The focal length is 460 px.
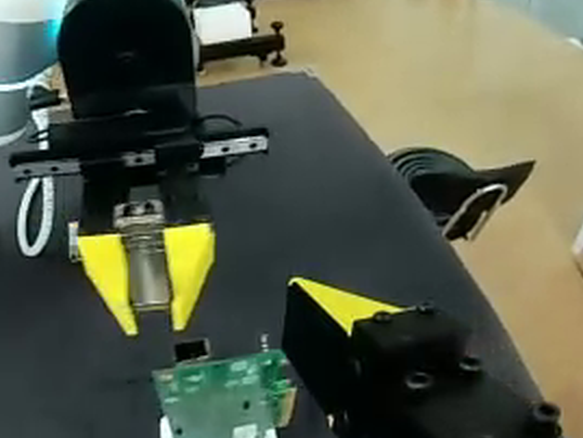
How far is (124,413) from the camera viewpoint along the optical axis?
314 millimetres

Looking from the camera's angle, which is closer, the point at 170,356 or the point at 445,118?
the point at 170,356

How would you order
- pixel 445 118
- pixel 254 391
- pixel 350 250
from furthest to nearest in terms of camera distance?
pixel 445 118 → pixel 350 250 → pixel 254 391

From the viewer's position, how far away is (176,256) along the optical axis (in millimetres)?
178

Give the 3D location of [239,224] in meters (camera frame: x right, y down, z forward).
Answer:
(-0.054, 0.005, 0.478)

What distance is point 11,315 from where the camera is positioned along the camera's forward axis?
1.199 ft

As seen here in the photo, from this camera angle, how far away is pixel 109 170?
0.214 m

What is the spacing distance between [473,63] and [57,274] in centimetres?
264.8

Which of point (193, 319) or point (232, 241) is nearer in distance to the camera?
point (193, 319)

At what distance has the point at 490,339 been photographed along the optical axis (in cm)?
37.2

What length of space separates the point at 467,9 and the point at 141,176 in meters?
3.729

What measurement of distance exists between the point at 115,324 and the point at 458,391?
14.13 inches

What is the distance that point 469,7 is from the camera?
10.791ft

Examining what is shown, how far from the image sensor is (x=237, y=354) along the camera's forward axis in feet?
1.193

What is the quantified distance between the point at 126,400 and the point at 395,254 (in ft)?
0.905

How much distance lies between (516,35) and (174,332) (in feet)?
10.888

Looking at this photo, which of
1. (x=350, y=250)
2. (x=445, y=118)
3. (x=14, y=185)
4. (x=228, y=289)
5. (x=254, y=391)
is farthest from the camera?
(x=445, y=118)

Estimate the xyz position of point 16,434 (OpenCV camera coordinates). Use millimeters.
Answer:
(-190, 180, 281)

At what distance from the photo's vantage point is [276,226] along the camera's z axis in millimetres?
477

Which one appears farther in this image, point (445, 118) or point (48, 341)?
point (445, 118)

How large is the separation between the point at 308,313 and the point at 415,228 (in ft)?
1.272

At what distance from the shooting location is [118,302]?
16.9cm

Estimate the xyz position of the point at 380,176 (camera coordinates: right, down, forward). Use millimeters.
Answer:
(107, -46, 539)
